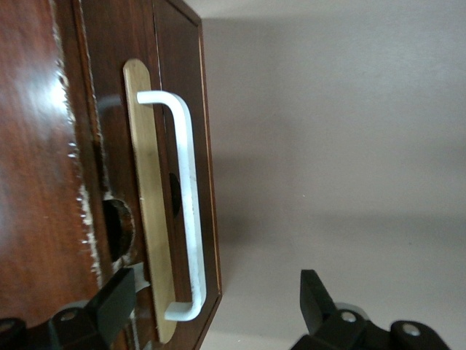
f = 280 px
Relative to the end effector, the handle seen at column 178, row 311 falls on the left.
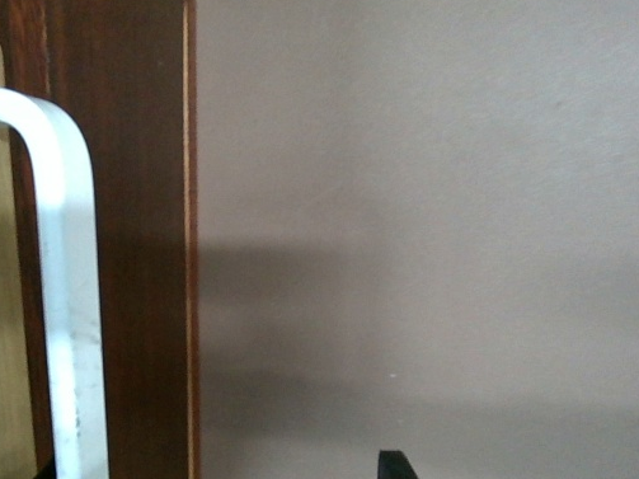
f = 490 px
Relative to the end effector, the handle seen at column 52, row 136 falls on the left.
